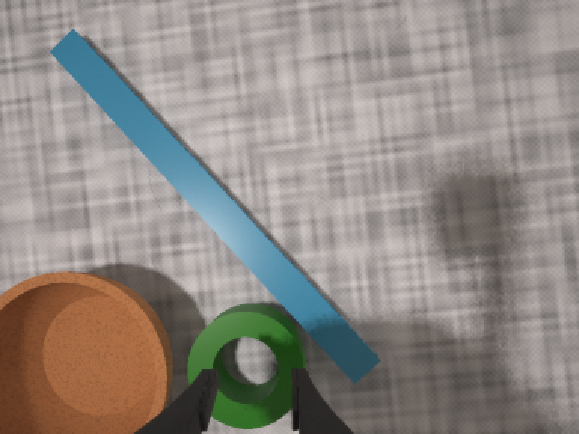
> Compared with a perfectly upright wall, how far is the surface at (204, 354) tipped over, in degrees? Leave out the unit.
90
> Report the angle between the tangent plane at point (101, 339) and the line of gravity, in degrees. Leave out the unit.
90
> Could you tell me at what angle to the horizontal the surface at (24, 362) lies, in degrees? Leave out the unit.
56
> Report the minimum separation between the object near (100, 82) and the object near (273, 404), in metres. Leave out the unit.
0.004
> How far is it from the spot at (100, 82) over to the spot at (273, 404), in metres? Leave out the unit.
0.186
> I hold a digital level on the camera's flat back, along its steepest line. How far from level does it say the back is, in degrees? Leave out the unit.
4
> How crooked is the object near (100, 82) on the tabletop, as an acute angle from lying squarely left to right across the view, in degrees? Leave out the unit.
47
